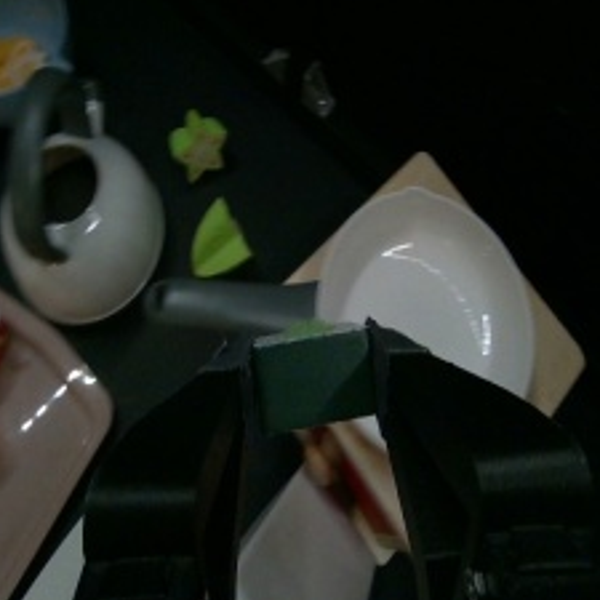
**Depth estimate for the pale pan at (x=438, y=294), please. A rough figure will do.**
9 in

